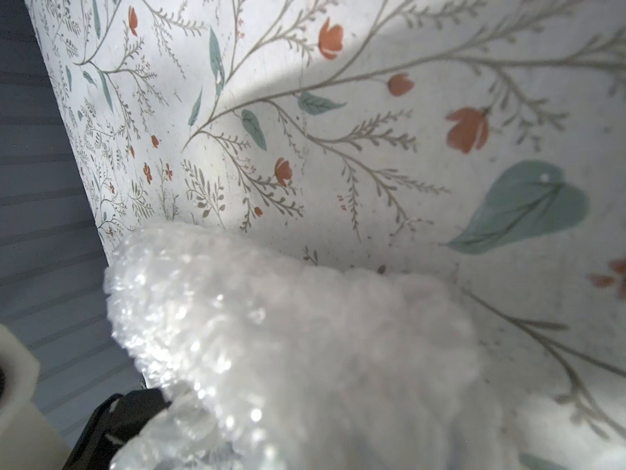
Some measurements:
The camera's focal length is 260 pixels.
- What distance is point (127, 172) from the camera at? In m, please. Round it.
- 0.27 meters
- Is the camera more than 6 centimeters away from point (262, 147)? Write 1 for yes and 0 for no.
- 1
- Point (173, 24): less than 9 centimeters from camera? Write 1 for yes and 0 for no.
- 0
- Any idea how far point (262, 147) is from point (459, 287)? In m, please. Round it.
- 0.10 meters
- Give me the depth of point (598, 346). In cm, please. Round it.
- 7 centimeters
